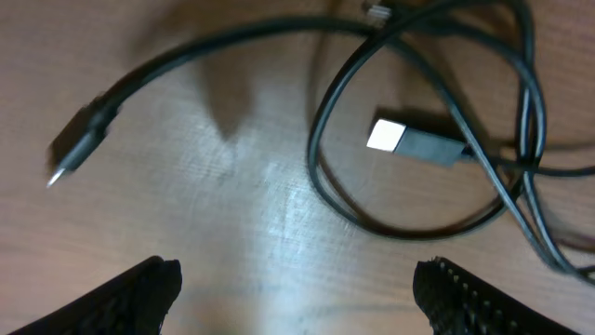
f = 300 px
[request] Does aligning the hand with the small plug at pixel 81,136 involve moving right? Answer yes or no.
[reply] No
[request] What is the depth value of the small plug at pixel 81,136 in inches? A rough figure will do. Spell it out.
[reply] Three inches
